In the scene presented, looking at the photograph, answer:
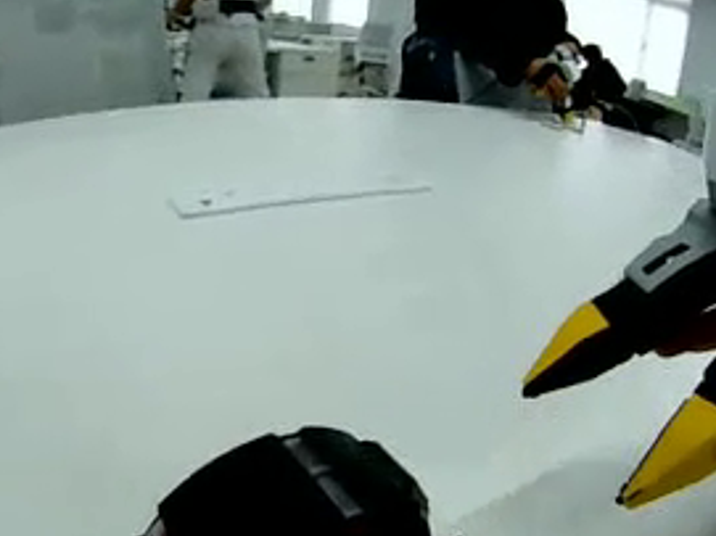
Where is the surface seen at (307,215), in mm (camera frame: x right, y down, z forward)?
(-47, -50, 526)

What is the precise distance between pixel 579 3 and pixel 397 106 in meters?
5.387

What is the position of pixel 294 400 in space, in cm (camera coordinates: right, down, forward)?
(-3.3, 6.8, 28.1)

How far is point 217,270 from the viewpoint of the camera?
15.80 inches

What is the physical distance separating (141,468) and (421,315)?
0.709 feet

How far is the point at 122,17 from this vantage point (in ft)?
3.204

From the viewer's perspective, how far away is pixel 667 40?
4.655 m

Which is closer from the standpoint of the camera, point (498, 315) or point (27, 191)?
point (498, 315)

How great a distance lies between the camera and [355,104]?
1197 mm

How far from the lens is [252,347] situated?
0.319 metres

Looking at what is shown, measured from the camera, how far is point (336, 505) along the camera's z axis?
0.396 ft

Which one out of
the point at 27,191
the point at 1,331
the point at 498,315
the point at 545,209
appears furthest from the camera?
the point at 545,209

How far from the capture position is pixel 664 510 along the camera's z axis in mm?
233

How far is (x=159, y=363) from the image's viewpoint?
0.962 feet

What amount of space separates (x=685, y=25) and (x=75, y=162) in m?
5.738

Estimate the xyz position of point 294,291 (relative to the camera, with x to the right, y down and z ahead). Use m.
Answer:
(-0.044, 0.016, 0.386)

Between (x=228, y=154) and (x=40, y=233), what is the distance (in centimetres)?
31.6

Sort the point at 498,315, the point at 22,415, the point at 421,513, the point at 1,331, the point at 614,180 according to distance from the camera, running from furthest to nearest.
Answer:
the point at 614,180
the point at 498,315
the point at 1,331
the point at 22,415
the point at 421,513

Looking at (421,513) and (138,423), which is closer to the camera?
(421,513)

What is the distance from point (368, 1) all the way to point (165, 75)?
5.678 m

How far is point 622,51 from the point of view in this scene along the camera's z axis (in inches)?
199.65

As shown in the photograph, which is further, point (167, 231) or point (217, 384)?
point (167, 231)

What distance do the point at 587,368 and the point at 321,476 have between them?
11.8 cm
